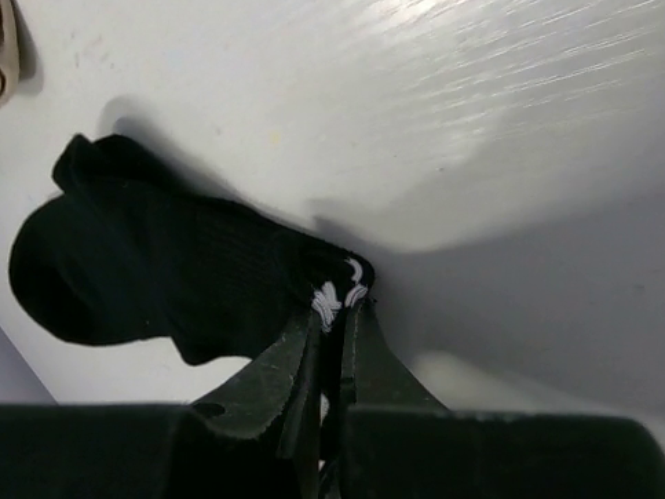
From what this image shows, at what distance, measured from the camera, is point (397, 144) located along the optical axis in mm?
118

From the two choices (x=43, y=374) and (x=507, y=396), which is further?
(x=43, y=374)

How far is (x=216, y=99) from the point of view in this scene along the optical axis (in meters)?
0.15

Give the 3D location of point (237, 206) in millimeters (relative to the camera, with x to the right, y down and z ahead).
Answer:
(-30, -14, 171)

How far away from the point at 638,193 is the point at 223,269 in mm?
130

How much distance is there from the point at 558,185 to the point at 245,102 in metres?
0.08

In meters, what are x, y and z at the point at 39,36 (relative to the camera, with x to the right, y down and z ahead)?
(-0.107, -0.078, 0.201)

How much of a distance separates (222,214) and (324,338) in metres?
0.07

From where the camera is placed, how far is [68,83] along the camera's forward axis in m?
0.21

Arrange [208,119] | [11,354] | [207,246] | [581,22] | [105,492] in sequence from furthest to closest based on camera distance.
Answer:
1. [11,354]
2. [207,246]
3. [208,119]
4. [581,22]
5. [105,492]

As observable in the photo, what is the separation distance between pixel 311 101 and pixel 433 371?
0.266 feet

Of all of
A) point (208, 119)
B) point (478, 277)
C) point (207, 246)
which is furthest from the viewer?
point (207, 246)

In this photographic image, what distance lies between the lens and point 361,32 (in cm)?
10.9

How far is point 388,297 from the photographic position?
0.15 meters

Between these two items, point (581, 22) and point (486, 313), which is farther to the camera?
point (486, 313)

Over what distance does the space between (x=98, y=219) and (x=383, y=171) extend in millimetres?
130

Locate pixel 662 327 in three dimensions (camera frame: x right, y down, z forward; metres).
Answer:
(0.063, 0.015, 0.099)

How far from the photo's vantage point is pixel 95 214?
8.07 inches

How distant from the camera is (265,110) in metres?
0.14

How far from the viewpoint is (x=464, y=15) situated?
9.3cm

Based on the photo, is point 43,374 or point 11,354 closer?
point 43,374

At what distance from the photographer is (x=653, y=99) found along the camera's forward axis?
0.263 ft

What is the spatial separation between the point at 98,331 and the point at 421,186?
218 millimetres
